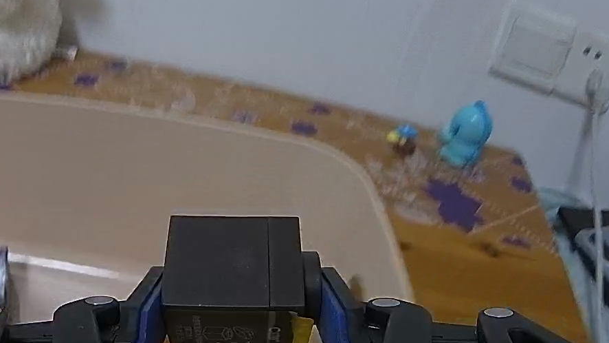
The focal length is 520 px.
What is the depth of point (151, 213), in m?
0.30
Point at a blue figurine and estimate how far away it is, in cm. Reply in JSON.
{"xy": [467, 133], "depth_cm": 50.1}
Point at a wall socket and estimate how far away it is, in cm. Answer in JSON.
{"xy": [543, 49], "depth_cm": 50.9}
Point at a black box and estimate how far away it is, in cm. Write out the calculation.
Location: (234, 279)
Edges: (161, 285), (304, 286)
Size in the image = sqrt((304 - 161)**2 + (286 - 285)**2) = 143 px
Actual size ~ 3.6 cm
Depth = focal length * actual size / size in the image = 520 * 3.6 / 143 = 13.1 cm
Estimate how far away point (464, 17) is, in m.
0.52
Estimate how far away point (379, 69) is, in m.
0.57
